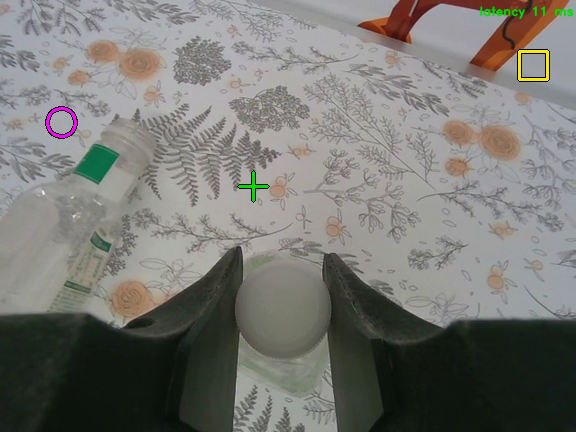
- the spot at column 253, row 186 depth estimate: 307 millimeters.
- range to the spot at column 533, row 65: 381 millimeters.
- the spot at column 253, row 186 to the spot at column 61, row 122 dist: 187 millimeters.
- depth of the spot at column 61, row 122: 319 millimeters.
